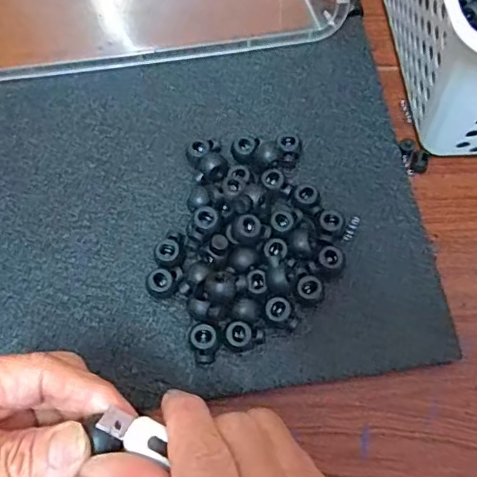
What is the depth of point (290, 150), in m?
0.322
